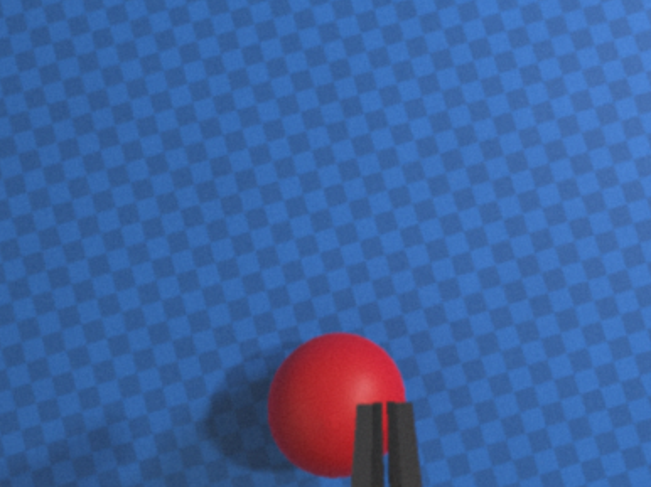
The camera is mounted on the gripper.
- Ranking the ball located at (329,400) and point (43,144) by distance from the camera, which comes out farther? Format: JSON
- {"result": "point (43,144)"}
- From where this photo was taken, how far away is point (611,171)? Give it in millimetres. Format: JSON
- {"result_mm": 271}
- Give the depth of point (402,16) relative to the camera. Give it in millimetres. Format: JSON
- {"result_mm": 291}
- How far from point (402,16) is the ball located at (329,400)? Give it in millimetres. Format: JSON
- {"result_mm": 215}
- What's the camera depth reading for point (589,346)? Give it in millimetres. Format: JSON
- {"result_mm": 270}
- Guess how far point (199,356) is from the lens. Give it in millimetres. Format: JSON
- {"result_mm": 302}
- What distance is point (125,297) from the camera at? Give it in millimetres. Format: JSON
- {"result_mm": 309}
